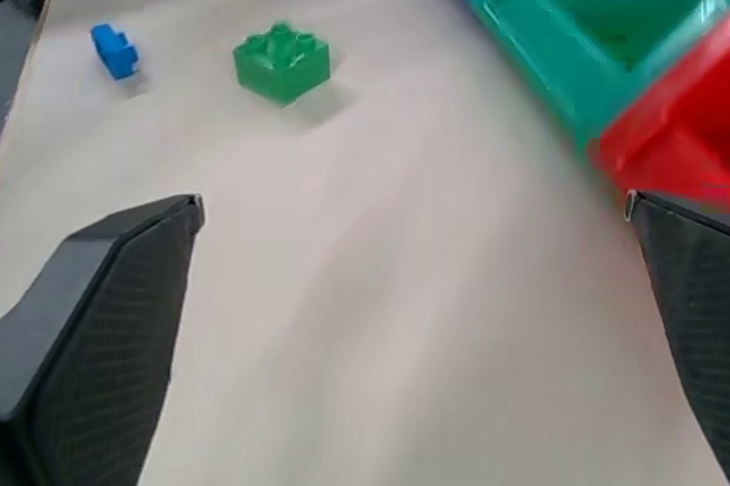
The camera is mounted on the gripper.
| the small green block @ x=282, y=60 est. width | 4.2 cm |
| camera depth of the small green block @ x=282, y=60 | 28.2 cm |
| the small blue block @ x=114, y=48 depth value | 29.4 cm |
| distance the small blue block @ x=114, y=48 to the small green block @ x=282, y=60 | 8.2 cm |
